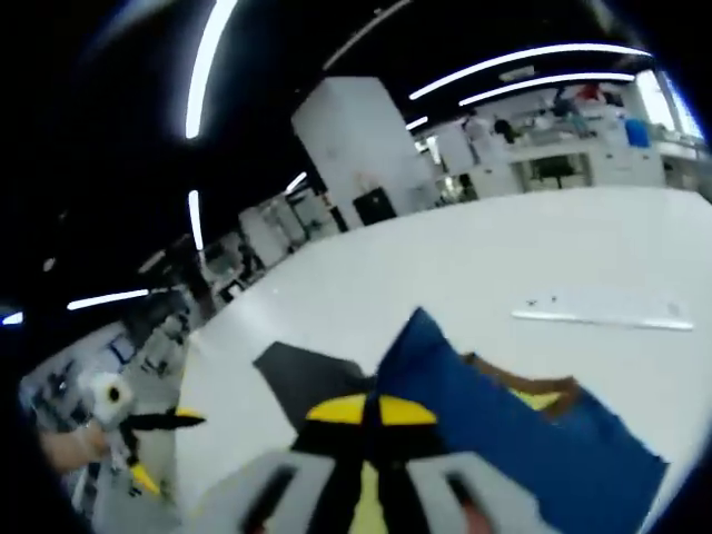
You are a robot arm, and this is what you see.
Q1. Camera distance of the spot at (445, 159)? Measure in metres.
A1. 1.95 metres

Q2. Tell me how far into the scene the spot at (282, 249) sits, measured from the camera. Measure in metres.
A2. 5.60 metres

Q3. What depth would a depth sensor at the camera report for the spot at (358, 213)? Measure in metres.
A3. 2.65 metres

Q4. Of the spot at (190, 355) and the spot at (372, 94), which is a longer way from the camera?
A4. the spot at (372, 94)

